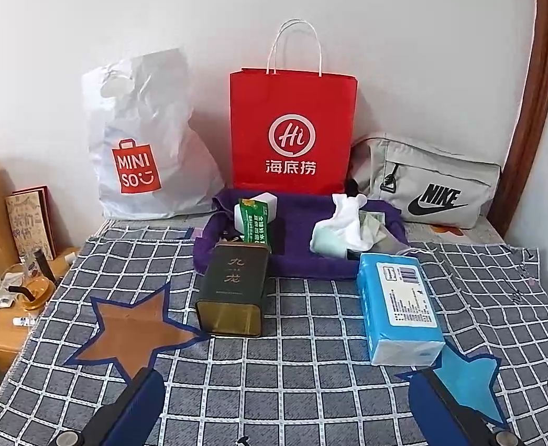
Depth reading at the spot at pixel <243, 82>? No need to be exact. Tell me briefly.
That's 541 millimeters.
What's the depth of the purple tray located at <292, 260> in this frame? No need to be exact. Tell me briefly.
Looks like 470 millimeters.
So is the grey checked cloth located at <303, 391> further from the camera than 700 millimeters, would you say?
no
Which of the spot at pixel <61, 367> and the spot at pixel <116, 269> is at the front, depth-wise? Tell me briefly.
the spot at pixel <61, 367>
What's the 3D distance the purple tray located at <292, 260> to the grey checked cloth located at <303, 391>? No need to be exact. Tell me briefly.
Roughly 198 millimeters.
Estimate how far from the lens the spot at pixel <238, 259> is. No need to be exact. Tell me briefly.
Estimated at 423 millimeters.
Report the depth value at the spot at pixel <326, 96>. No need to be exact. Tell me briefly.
Looks like 549 millimeters.
